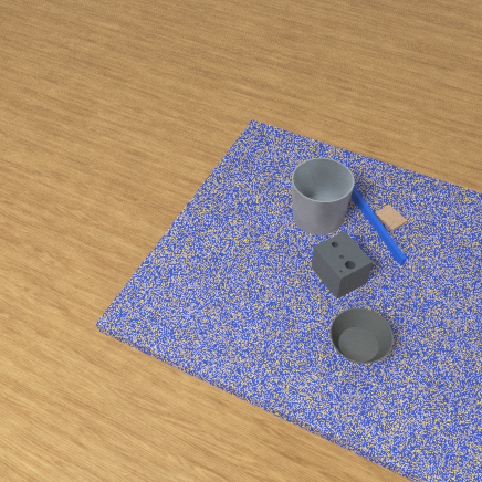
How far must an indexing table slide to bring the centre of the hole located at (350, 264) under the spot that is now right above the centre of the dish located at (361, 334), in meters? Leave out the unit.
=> 0.12
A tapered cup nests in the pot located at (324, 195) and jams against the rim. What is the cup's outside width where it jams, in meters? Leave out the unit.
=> 0.11
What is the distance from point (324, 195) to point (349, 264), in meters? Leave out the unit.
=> 0.21
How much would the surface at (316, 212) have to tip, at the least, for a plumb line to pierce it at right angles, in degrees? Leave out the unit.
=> 86
